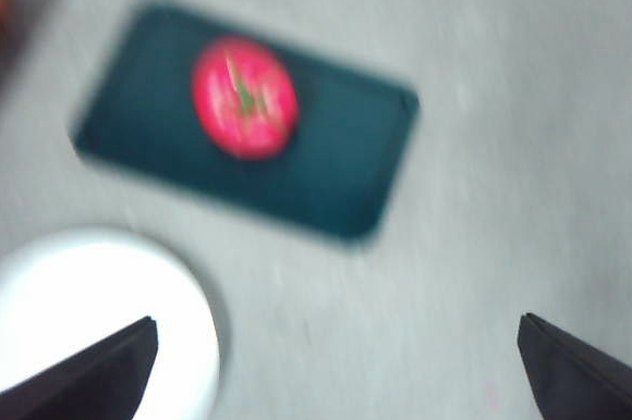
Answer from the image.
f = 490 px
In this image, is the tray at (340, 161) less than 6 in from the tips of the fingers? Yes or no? No.
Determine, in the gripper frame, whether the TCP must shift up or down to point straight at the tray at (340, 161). Down.
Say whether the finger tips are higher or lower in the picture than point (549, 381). Higher.
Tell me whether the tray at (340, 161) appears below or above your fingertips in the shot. Above.
